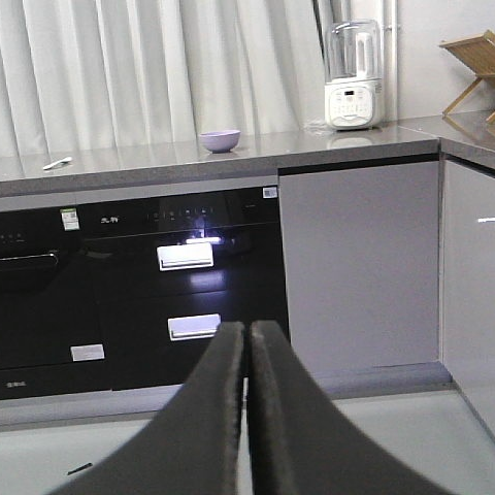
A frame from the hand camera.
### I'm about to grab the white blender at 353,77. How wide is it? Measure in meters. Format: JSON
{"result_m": 0.184}

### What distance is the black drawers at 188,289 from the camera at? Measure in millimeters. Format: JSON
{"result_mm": 1510}

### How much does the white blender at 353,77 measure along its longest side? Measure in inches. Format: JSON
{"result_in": 13.6}

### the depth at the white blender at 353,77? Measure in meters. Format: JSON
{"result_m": 1.715}

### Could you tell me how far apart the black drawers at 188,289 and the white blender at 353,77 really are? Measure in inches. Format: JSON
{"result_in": 34.9}

